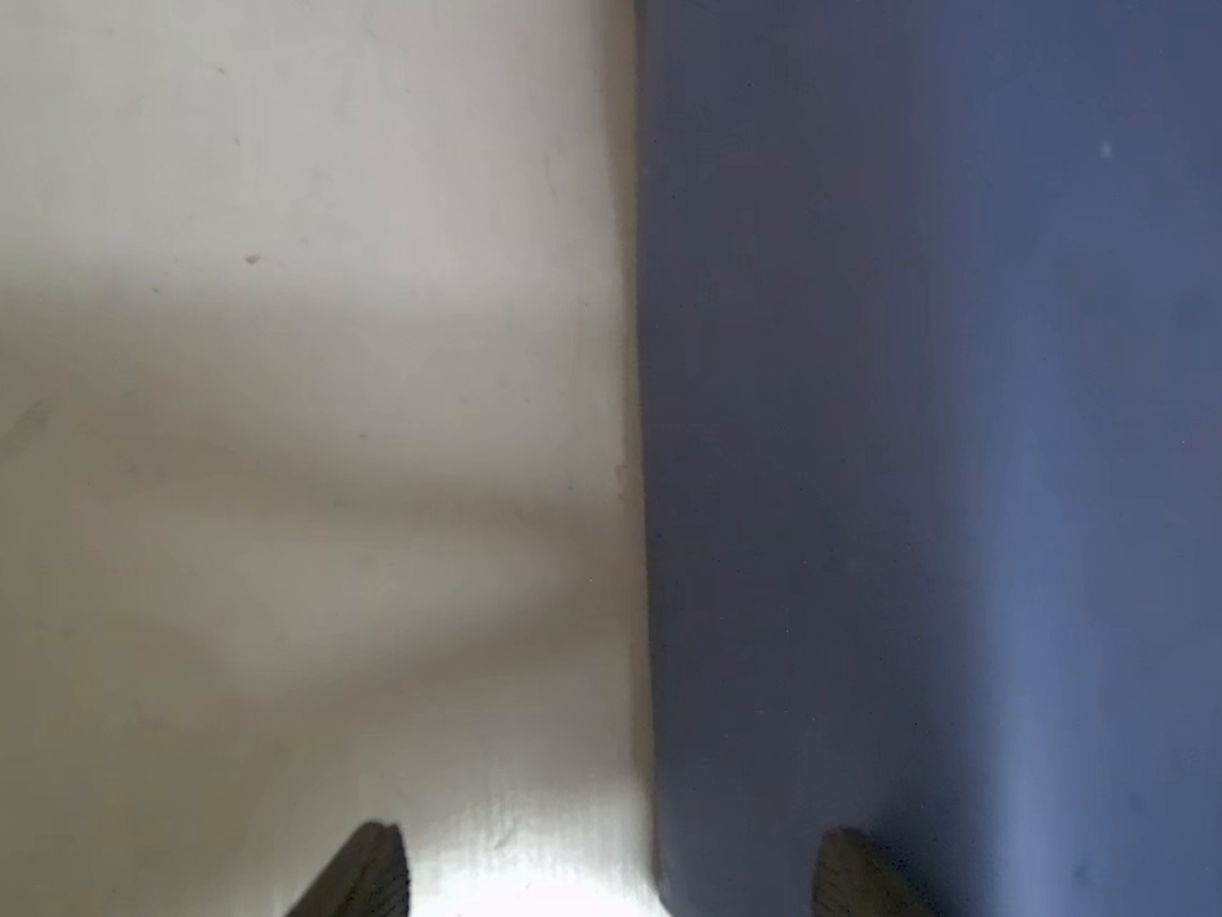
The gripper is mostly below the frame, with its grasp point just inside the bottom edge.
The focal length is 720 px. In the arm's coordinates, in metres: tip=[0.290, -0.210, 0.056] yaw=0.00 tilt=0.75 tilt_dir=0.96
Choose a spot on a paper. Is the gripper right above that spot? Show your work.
Paper: at (1036, 380)
Going straight down, the gripper lands at: (486, 783)
Gap right in the image ≈ 0.041 m
Gap up in the image ≈ 0.060 m
Image right, in the arm's axes = (cos(yaw), sin(yaw)) = (cos(0.00), sin(0.00)) = (1.000, 0.000)
Image up, in the arm's axes = (-sin(yaw), cos(yaw)) = (0.000, 1.000)
Move = gap right × image right + gap up × image up = 0.041 × (1.000, 0.000) + 0.060 × (0.000, 1.000) = (0.041, 0.060) m
New position = tip + move = (0.290, -0.210) + (0.041, 0.060) = (0.331, -0.150) m
Length of the move = √(0.041² + 0.060²) = 0.073 m
Lined up (within 0.02 m)? 0.073 ≥ 0.02, so no
